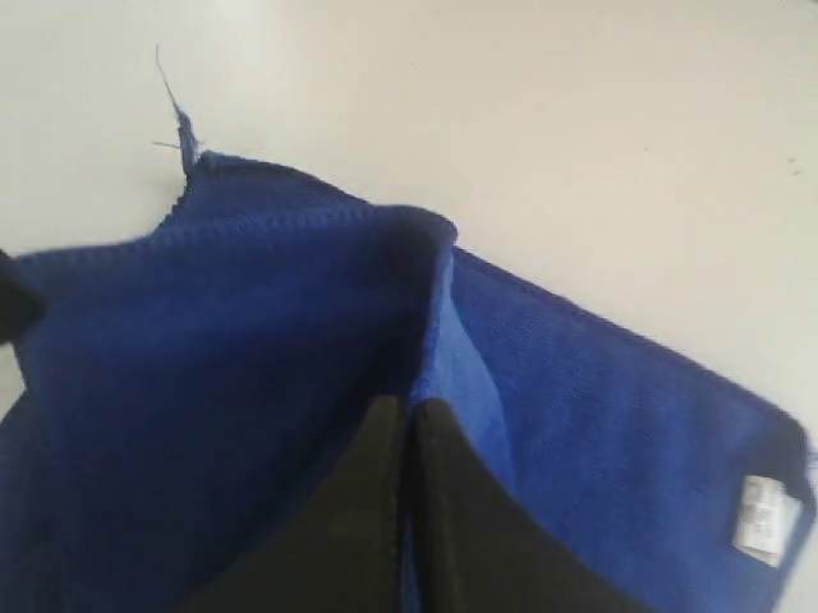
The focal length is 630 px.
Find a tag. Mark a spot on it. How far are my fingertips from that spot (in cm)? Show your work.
Where the fingertips would meet: pixel (404, 446), depth ≈ 12.0 cm
Tag: pixel (766, 516), depth ≈ 22.9 cm
Forward = object depth - fingertip depth = 22.9 - 12.0 = 10.9 cm
Right of the fingertips ≈ 13.0 cm
Down from the fingertips ≈ 5.4 cm
Total distance = √(forward² + right² + down²) = √(10.9² + 13.0² + 5.4²) = 17.8 cm
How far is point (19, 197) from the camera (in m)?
0.305
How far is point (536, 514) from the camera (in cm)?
23.0
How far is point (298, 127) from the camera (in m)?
0.309
